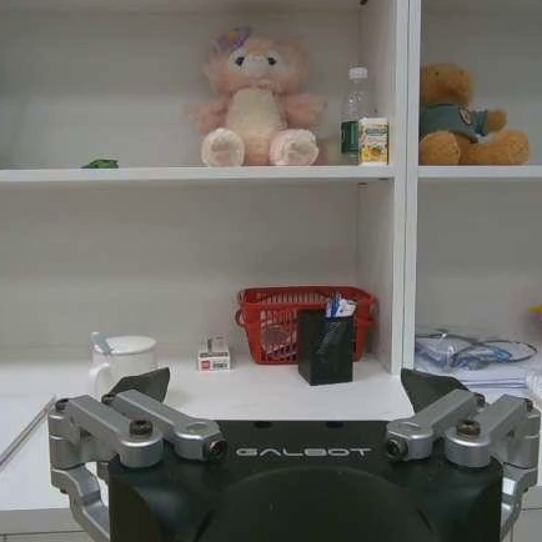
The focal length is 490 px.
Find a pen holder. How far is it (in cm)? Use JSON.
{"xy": [325, 340], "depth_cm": 77.3}
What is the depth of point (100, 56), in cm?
96.2
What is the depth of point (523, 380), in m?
0.763
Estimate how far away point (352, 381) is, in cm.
78.9
